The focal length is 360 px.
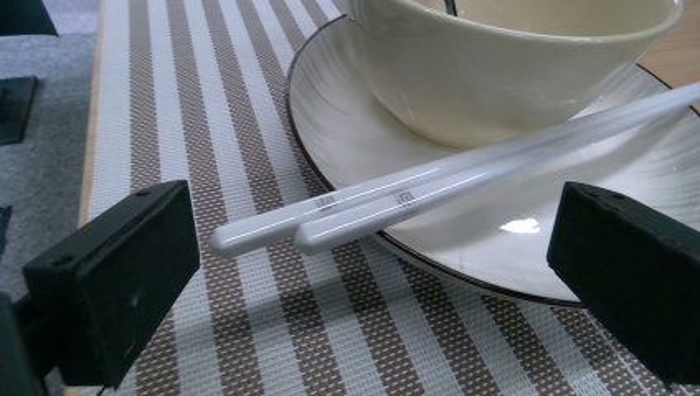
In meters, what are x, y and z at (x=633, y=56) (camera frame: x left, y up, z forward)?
(-0.087, 0.043, 0.109)

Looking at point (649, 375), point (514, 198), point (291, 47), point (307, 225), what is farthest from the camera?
point (291, 47)

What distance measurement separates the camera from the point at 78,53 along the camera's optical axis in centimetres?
117.7

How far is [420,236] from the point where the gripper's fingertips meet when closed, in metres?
0.029

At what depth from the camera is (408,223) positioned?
138 millimetres

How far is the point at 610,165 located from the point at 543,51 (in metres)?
0.100

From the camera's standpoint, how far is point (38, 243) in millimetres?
756

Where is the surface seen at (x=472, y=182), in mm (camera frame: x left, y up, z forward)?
(-38, 5, 111)

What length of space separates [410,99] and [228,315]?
3.87 inches

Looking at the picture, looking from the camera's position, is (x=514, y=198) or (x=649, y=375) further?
(x=514, y=198)

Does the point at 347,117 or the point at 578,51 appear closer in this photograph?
the point at 578,51

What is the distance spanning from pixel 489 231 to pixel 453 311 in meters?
0.036

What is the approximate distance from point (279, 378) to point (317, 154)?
0.077m

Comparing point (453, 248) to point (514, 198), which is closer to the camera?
point (453, 248)

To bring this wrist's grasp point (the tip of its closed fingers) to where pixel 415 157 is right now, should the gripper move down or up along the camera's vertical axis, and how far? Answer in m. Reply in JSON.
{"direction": "up", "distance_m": 0.020}

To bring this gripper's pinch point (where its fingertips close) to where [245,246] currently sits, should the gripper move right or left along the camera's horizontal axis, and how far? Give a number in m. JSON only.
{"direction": "left", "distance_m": 0.036}

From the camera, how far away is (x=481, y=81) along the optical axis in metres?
0.111

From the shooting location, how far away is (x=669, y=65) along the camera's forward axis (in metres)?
0.251

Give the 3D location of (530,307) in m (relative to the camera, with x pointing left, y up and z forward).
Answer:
(-0.065, -0.039, 0.128)

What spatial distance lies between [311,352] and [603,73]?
4.92 inches

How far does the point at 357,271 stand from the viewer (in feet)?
0.427

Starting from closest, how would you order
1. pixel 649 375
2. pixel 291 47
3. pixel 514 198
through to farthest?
pixel 649 375 → pixel 514 198 → pixel 291 47

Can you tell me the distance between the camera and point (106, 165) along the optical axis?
148 millimetres

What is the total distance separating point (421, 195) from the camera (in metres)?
0.104

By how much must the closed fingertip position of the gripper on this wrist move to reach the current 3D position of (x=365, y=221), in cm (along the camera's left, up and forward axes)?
(0.6, -0.4, -1.6)

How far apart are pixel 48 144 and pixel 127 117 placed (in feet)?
3.381

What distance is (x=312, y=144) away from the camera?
137 mm
